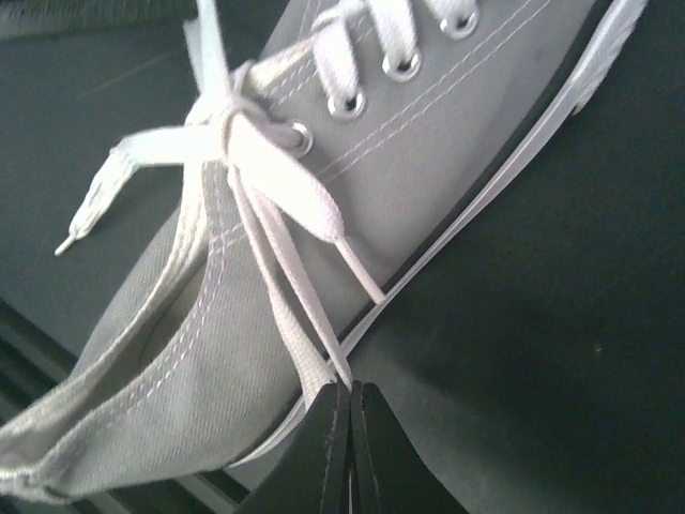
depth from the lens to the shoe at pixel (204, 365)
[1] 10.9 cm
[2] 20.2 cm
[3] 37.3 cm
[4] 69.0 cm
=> 1
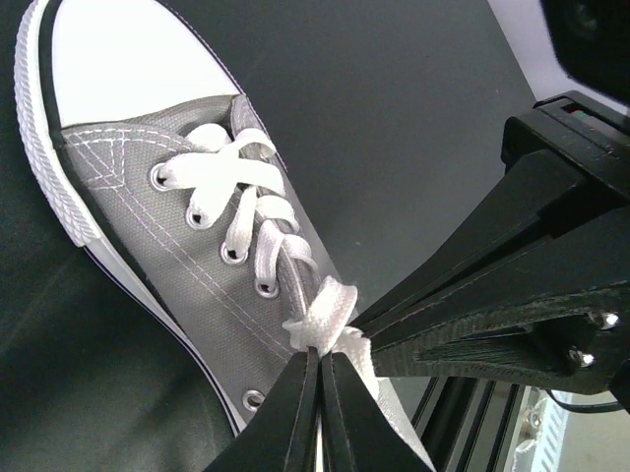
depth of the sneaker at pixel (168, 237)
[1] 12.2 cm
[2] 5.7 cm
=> 1
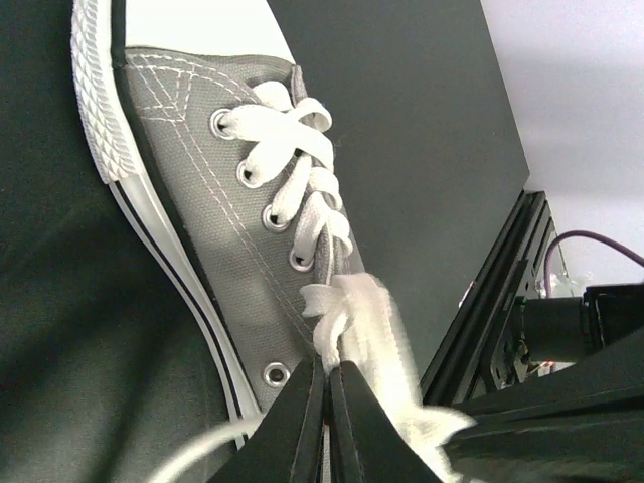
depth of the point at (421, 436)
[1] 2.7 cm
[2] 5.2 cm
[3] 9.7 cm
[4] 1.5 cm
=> 3
